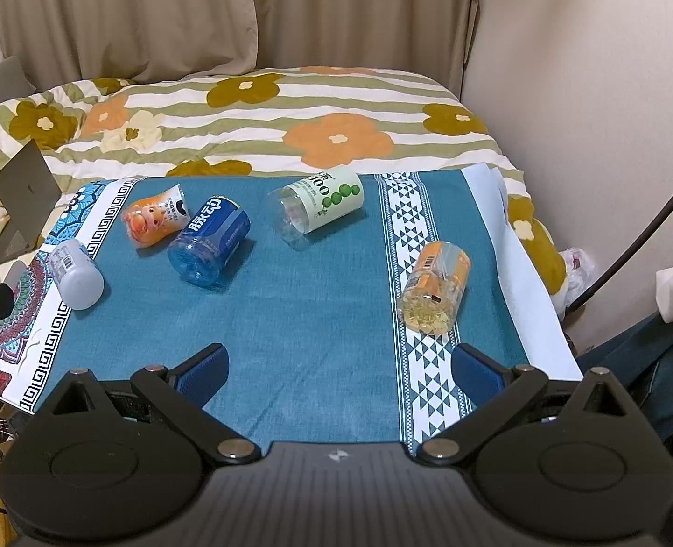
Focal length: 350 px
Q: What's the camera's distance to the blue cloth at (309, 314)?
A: 36 centimetres
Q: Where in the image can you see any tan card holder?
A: I can't see the tan card holder here.
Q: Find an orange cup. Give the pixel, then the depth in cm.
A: (435, 288), 31 centimetres
